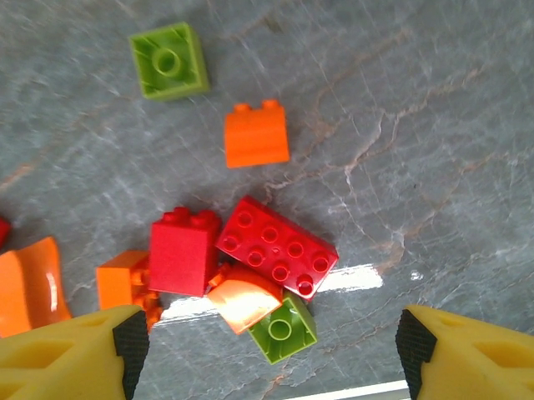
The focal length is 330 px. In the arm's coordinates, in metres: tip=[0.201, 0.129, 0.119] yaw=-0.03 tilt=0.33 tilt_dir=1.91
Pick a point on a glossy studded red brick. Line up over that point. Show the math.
Glossy studded red brick: at (260, 237)
Where the gripper would land: (290, 238)
Error right in the picture: about -0.017 m
Error up in the picture: about -0.001 m
Picture right, in the arm's axes = (cos(yaw), sin(yaw)) = (cos(-0.03), sin(-0.03)) = (1.000, -0.030)
Picture up, in the arm's axes = (-sin(yaw), cos(yaw)) = (0.030, 1.000)
Move = error right * picture right + error up * picture up = -0.017 * (1.000, -0.030) + (-0.001) * (0.030, 1.000) = (-0.017, 0.000) m
Target = tip + move = (0.201, 0.129) + (-0.017, 0.000) = (0.184, 0.129) m
Length of the move = sqrt((-0.017)^2 + 0.000^2) = 0.017 m
Lined up before moving (within 0.02 m)? 0.017 < 0.02, so yes
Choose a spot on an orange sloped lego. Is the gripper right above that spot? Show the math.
Orange sloped lego: at (254, 132)
Where the gripper would land: (290, 238)
Error right in the picture: about -0.018 m
Error up in the picture: about 0.056 m
Picture right, in the arm's axes = (cos(yaw), sin(yaw)) = (cos(-0.03), sin(-0.03)) = (1.000, -0.030)
Picture up, in the arm's axes = (-sin(yaw), cos(yaw)) = (0.030, 1.000)
Move = error right * picture right + error up * picture up = -0.018 * (1.000, -0.030) + 0.056 * (0.030, 1.000) = (-0.016, 0.057) m
Target = tip + move = (0.201, 0.129) + (-0.016, 0.057) = (0.185, 0.186) m
Length of the move = sqrt((-0.016)^2 + 0.057^2) = 0.059 m
Lined up (within 0.02 m)? 0.059 >= 0.02, so no
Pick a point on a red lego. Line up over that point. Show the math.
Red lego: at (184, 253)
Where the gripper would land: (290, 238)
Error right in the picture: about -0.056 m
Error up in the picture: about -0.007 m
Picture right, in the arm's axes = (cos(yaw), sin(yaw)) = (cos(-0.03), sin(-0.03)) = (1.000, -0.030)
Picture up, in the arm's axes = (-sin(yaw), cos(yaw)) = (0.030, 1.000)
Move = error right * picture right + error up * picture up = -0.056 * (1.000, -0.030) + (-0.007) * (0.030, 1.000) = (-0.056, -0.005) m
Target = tip + move = (0.201, 0.129) + (-0.056, -0.005) = (0.145, 0.124) m
Length of the move = sqrt((-0.056)^2 + (-0.005)^2) = 0.056 m
Lined up before moving (within 0.02 m)? 0.056 >= 0.02, so no
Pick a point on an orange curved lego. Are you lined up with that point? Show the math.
Orange curved lego: at (244, 296)
Where the gripper would land: (290, 238)
Error right in the picture: about -0.024 m
Error up in the picture: about -0.030 m
Picture right, in the arm's axes = (cos(yaw), sin(yaw)) = (cos(-0.03), sin(-0.03)) = (1.000, -0.030)
Picture up, in the arm's axes = (-sin(yaw), cos(yaw)) = (0.030, 1.000)
Move = error right * picture right + error up * picture up = -0.024 * (1.000, -0.030) + (-0.030) * (0.030, 1.000) = (-0.025, -0.029) m
Target = tip + move = (0.201, 0.129) + (-0.025, -0.029) = (0.176, 0.100) m
Length of the move = sqrt((-0.025)^2 + (-0.029)^2) = 0.038 m
Lined up (within 0.02 m)? 0.038 >= 0.02, so no
